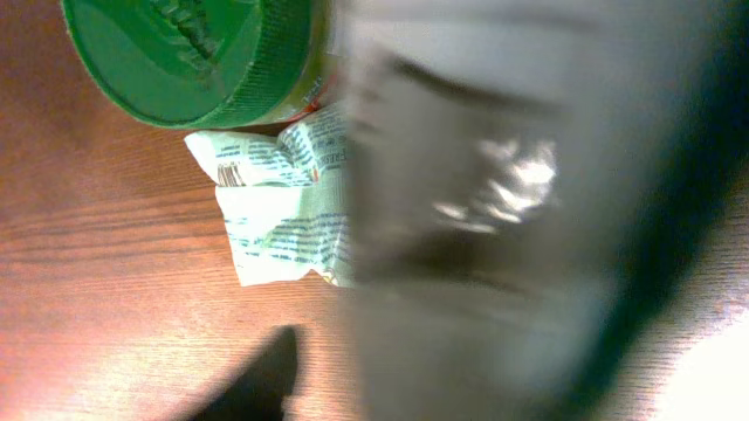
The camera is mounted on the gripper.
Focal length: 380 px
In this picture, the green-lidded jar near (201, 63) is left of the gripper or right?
I'd say left.
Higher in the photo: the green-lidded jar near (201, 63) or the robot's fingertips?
In the photo, the green-lidded jar near (201, 63) appears higher than the robot's fingertips.
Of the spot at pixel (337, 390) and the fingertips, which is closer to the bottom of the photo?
The spot at pixel (337, 390) is nearer the bottom of the photo than the fingertips.
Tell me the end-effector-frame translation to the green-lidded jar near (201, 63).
It's 4.4 cm left, 6.5 cm up and 3.4 cm forward.
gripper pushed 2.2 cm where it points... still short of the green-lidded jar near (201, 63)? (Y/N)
Y
